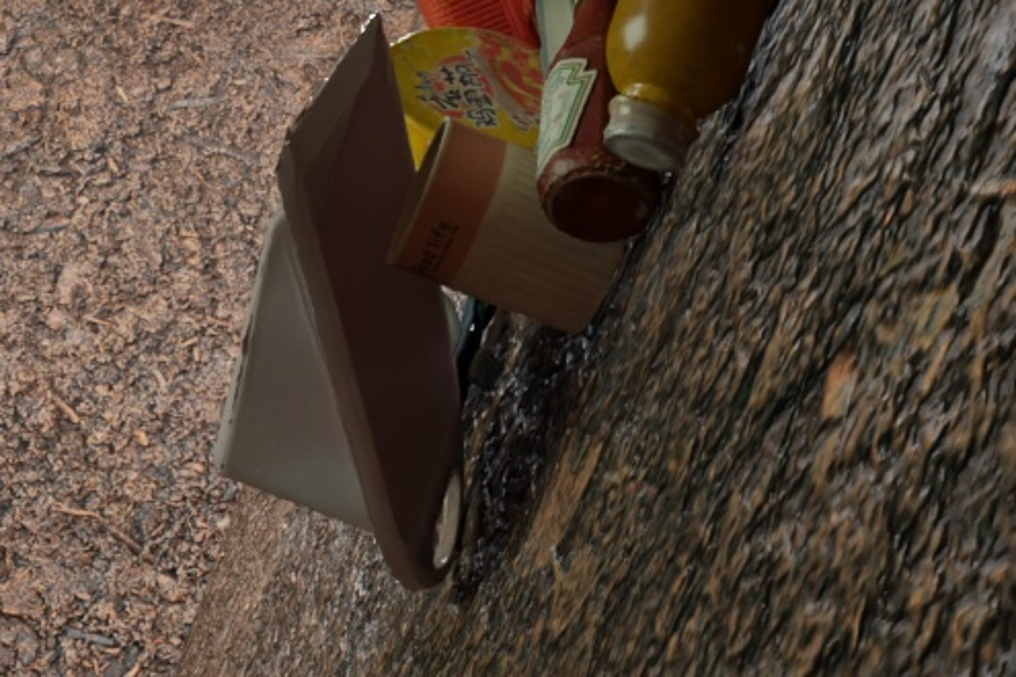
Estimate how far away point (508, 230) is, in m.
0.944
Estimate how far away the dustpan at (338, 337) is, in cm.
100.5
